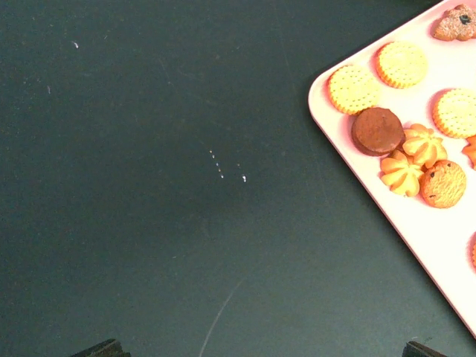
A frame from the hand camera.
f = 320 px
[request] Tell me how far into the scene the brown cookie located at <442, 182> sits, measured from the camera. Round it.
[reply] 11 inches
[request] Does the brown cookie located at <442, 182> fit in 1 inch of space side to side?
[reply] nope
